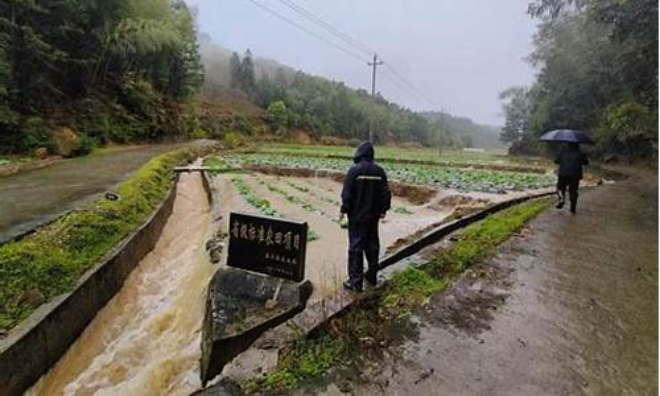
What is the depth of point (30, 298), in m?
4.95
